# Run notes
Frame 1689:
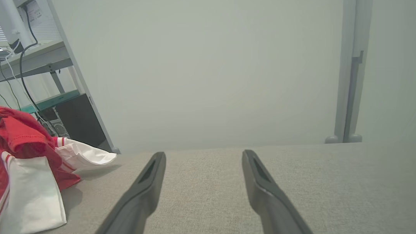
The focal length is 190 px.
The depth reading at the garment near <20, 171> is 11in.
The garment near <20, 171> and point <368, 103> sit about 34in from each other.
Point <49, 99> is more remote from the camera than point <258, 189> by 47in.
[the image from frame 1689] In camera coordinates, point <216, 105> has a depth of 28in.
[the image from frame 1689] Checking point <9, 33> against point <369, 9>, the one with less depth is point <369, 9>.
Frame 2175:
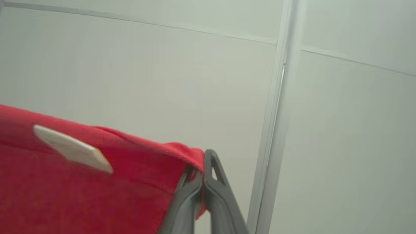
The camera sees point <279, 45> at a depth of 22in.
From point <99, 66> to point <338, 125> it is 28in.
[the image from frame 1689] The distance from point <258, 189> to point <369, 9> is 27in.
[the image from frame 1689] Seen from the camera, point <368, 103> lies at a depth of 24in.
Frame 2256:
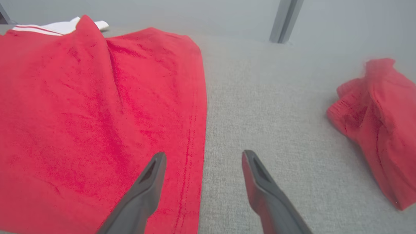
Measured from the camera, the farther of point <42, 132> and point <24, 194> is point <42, 132>.
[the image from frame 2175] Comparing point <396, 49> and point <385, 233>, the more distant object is point <396, 49>.
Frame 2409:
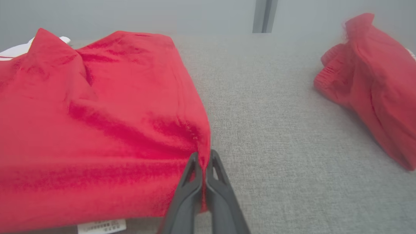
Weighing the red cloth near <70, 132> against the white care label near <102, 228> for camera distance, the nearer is the white care label.
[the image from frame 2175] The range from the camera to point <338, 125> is 22in.
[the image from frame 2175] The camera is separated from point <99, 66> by 22in.
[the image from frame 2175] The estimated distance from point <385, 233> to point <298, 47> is 23in.
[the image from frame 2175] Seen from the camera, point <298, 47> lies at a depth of 23in.
